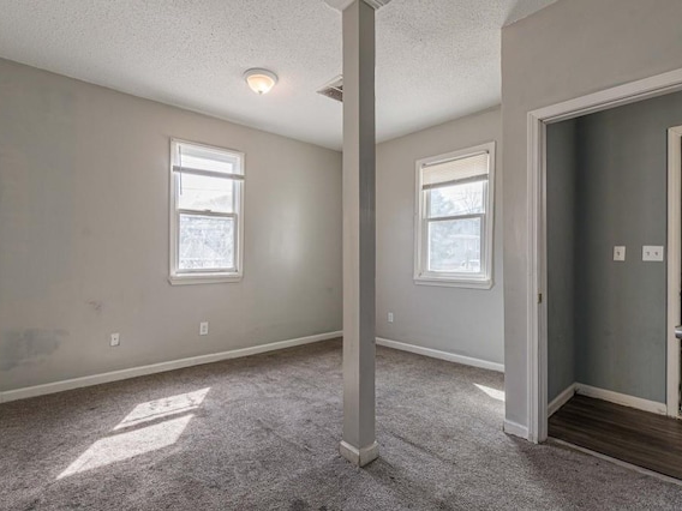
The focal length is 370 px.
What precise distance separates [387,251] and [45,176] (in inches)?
148

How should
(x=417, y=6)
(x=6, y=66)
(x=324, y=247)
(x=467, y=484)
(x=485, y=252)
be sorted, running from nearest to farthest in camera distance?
(x=467, y=484)
(x=417, y=6)
(x=6, y=66)
(x=485, y=252)
(x=324, y=247)

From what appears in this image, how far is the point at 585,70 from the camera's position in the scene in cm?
222

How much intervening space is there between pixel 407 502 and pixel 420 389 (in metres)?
1.59

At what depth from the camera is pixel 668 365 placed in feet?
9.24

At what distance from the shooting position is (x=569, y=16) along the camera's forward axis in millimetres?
2277

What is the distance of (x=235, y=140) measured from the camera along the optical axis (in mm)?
4308

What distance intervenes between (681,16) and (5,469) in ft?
14.1

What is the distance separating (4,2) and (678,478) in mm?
4820

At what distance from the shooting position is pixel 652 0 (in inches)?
78.2

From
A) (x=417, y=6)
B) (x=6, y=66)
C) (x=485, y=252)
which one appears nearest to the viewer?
(x=417, y=6)

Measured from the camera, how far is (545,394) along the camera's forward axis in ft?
7.98

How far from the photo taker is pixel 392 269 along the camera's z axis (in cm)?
489

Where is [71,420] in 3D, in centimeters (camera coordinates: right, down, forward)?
(-194, 119, 254)

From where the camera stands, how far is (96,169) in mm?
3300

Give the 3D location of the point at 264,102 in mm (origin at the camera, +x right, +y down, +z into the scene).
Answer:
(-795, -1586, 3758)

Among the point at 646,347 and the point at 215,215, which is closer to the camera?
the point at 646,347

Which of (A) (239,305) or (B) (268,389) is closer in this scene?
(B) (268,389)

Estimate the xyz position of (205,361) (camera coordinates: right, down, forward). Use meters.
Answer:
(-1.50, 1.18, 4.00)

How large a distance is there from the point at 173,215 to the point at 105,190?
0.66 meters

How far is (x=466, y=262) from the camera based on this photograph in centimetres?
418

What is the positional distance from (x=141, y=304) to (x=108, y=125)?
174 cm

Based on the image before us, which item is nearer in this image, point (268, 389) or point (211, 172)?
point (268, 389)
